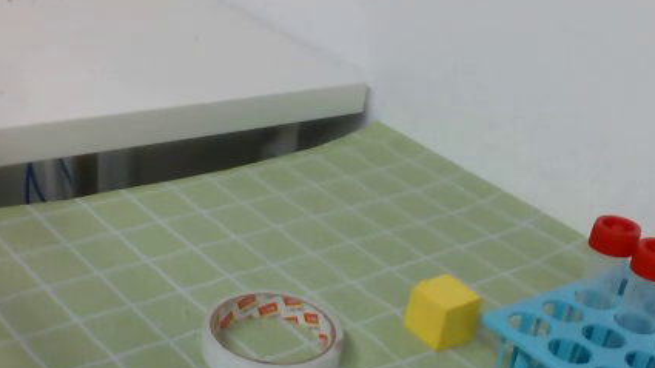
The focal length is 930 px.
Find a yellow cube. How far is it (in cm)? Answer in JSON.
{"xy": [444, 305], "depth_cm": 63.8}
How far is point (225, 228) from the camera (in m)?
0.769
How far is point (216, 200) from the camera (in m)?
0.810
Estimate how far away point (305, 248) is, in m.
0.754
